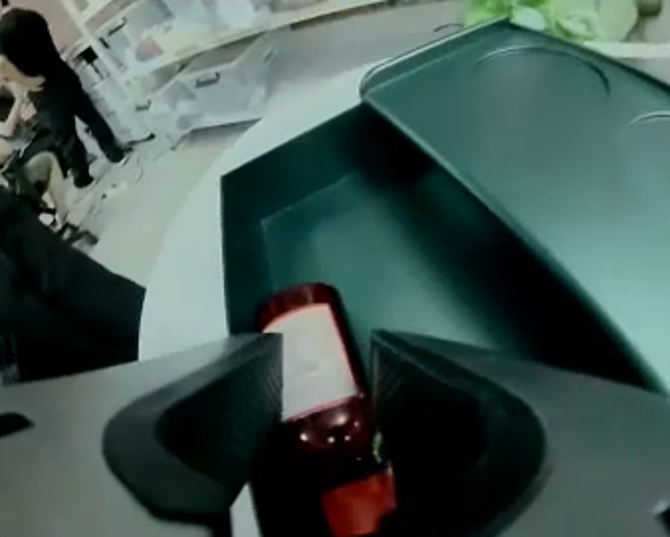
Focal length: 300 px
Which has the larger depth value, the open lid at [601, 179] or the spot at pixel [199, 4]? Tell me briefly.
The spot at pixel [199, 4] is further away.
Please compare the spot at pixel [111, 175] and the dark green box at [284, 216] and say which is nearer to the camera. Tell me briefly.
It's the dark green box at [284, 216].
If I'm looking through this camera, how far away is the spot at pixel [308, 102]? Answer in cm. Tell me briefly.
Estimated at 30 cm.
